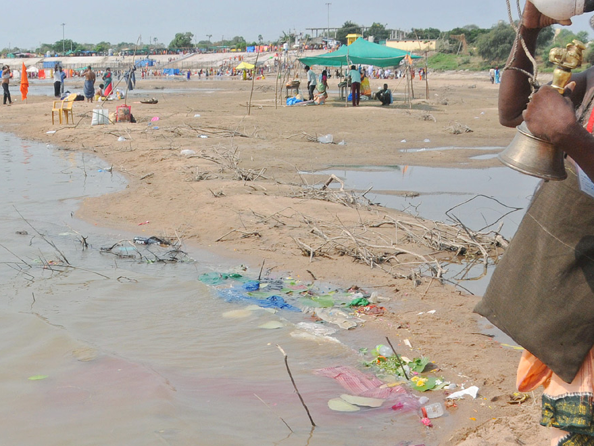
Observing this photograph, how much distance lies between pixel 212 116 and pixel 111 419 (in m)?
15.4

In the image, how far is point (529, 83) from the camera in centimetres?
174

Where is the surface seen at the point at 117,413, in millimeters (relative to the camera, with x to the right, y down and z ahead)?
(-847, 894, 3312)

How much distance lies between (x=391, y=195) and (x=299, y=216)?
7.22 feet

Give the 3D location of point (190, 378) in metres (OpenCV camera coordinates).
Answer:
(-0.57, 0.83, 3.72)

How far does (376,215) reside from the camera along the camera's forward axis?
273 inches

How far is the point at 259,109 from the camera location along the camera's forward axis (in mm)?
20541

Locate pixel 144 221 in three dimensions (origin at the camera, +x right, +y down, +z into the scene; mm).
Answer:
(-1605, -17, 7280)

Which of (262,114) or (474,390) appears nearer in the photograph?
(474,390)

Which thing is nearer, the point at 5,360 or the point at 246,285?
the point at 5,360

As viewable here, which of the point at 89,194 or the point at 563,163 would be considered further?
the point at 89,194

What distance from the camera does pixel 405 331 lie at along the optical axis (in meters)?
4.30

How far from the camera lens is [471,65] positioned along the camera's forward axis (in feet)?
148

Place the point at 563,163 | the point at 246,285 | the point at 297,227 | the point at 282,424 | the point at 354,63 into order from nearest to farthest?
1. the point at 563,163
2. the point at 282,424
3. the point at 246,285
4. the point at 297,227
5. the point at 354,63

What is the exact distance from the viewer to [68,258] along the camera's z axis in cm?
592

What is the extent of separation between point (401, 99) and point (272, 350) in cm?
2218

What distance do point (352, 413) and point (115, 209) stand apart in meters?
5.14

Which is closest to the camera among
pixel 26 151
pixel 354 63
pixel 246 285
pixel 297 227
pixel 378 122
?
pixel 246 285

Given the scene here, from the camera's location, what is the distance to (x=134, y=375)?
145 inches

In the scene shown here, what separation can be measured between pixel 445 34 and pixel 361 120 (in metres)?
45.1

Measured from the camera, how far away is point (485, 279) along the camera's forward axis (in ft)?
17.7

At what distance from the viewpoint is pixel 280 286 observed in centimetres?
519

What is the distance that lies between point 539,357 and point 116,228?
5975 millimetres
